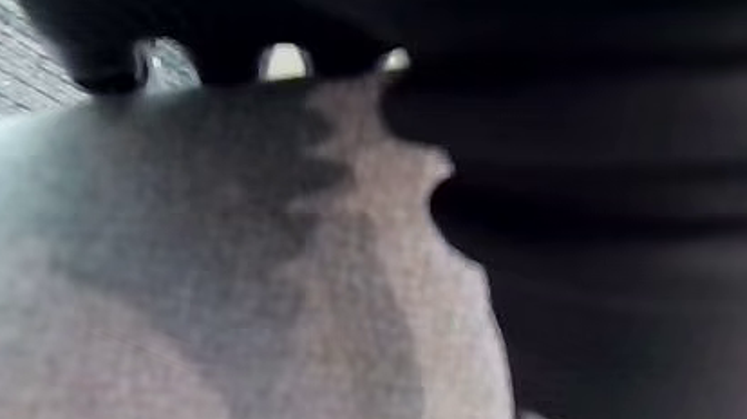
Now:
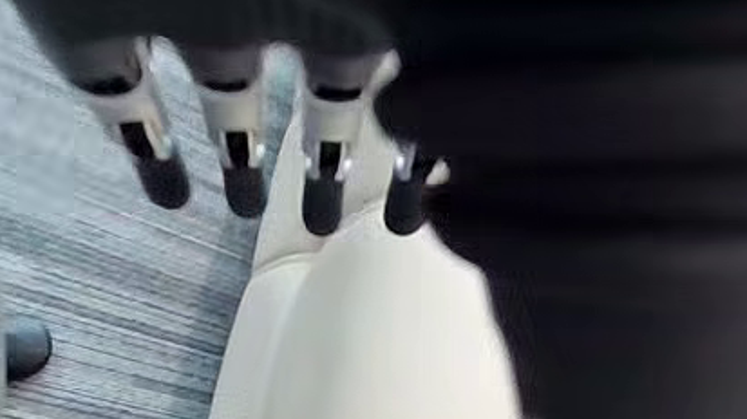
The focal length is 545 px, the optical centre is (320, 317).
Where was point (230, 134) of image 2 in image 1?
moved
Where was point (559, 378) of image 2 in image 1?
on the gripper
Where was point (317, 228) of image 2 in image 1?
moved
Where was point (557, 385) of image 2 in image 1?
on the gripper
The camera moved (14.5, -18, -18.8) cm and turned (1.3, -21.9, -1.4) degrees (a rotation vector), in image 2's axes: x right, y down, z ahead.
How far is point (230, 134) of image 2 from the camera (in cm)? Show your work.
In image 1: it moved, so can't triangulate
Depth by eye ≈ 15.1 cm
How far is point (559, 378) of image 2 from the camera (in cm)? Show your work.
In image 1: it moves with the camera, so can't triangulate
Depth by eye ≈ 6.2 cm
